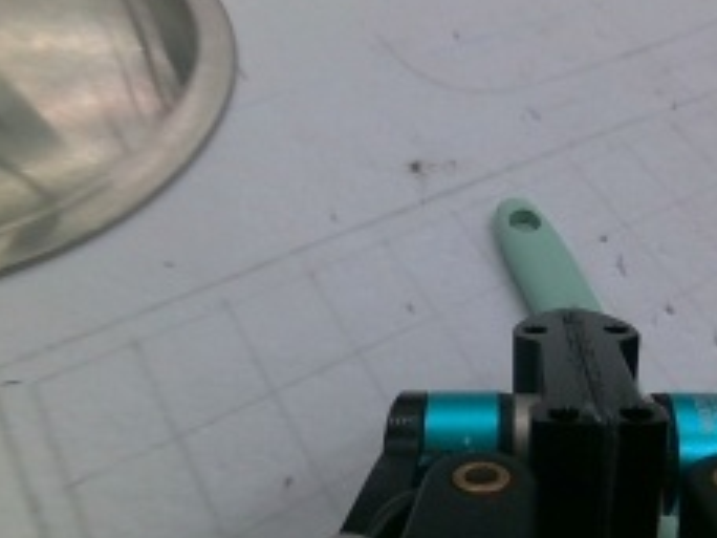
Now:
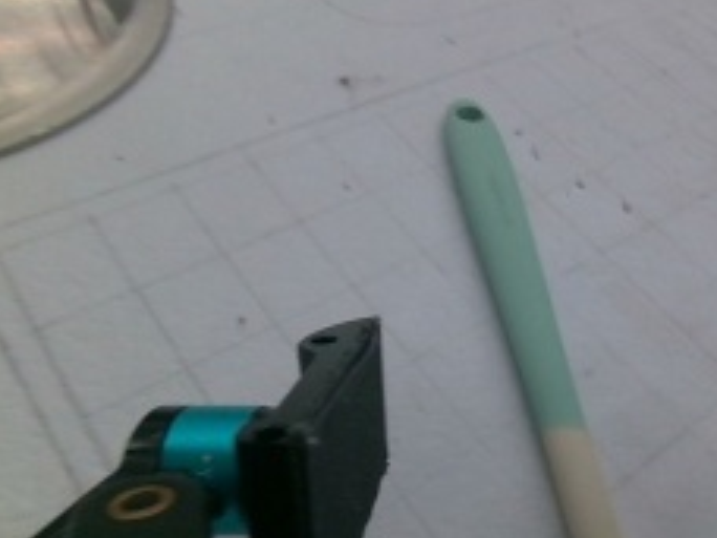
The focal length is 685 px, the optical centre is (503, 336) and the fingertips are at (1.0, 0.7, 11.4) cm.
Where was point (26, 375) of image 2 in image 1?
out of view
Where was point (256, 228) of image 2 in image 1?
[310, 359]
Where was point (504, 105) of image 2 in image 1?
[589, 201]
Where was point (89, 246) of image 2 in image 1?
[131, 379]
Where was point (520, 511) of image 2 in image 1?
out of view
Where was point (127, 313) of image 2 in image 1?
[166, 467]
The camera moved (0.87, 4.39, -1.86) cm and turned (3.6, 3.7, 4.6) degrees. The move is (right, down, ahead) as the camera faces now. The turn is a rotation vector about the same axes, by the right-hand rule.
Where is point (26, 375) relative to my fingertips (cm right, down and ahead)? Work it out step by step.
Match in image 1: out of view, so can't triangulate
Depth by eye ≈ 13.2 cm
Right of the camera = (x - centre x) × depth / focal length = (26 - 503) × 13.2 / 685 = -9.2 cm
Down from the camera = (y - centre y) × depth / focal length = (375 - 336) × 13.2 / 685 = 0.8 cm
From the fingertips = (right, down, depth) - fingertips = (-9.2, 0.8, 13.2) - (1.0, 0.7, 11.4) = (-10.2, 0.1, 1.8) cm
Between the fingers? no
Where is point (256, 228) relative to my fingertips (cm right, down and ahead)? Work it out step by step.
Match in image 1: (310, 359)
Lens distortion: small
Corrected for the turn = (310, 359) rotated by (-3.6, -3.7, -4.6) degrees = (265, 421)
Disparity in y = 421 - 228 = 193 px
Pixels from centre = 421 - 336 = 85 px
Depth = (focal length × move down - pixels from centre × move ahead) / disparity = (685 × 4.39 - 85 × (-1.86)) / 193 = (3007.15 - (-158.1)) / 193 = 3165.25 / 193 = 16.4 cm
Right of the camera = (x - centre x) × depth / focal length = (256 - 503) × 16.4 / 685 = -5.9 cm
Down from the camera = (y - centre y) × depth / focal length = (228 - 336) × 16.4 / 685 = -2.6 cm
From the fingertips = (right, down, depth) - fingertips = (-5.9, -2.6, 16.4) - (1.0, 0.7, 11.4) = (-6.9, -3.3, 5.0) cm
Between the fingers? no
